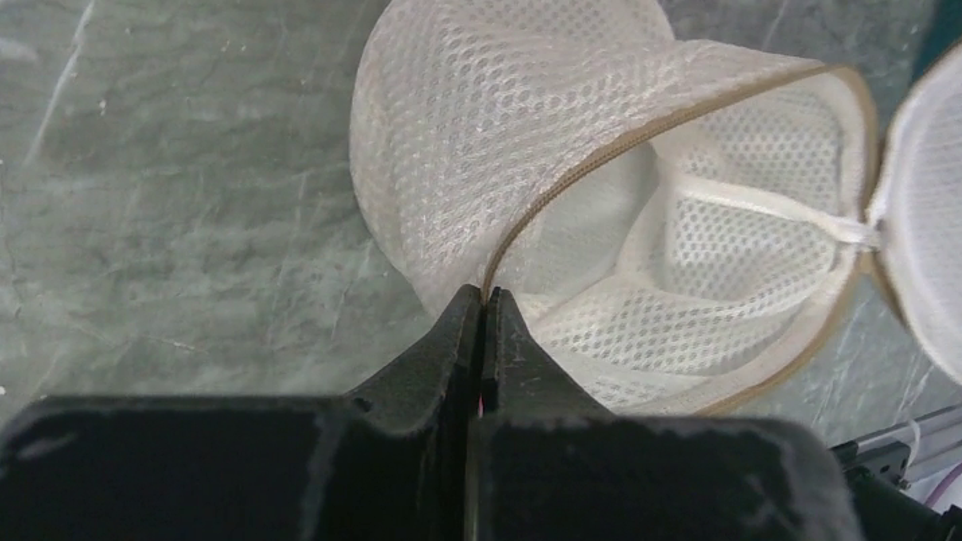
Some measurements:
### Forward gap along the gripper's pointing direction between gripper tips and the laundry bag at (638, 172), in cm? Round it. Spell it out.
Eight centimetres

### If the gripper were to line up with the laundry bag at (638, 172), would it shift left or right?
Right

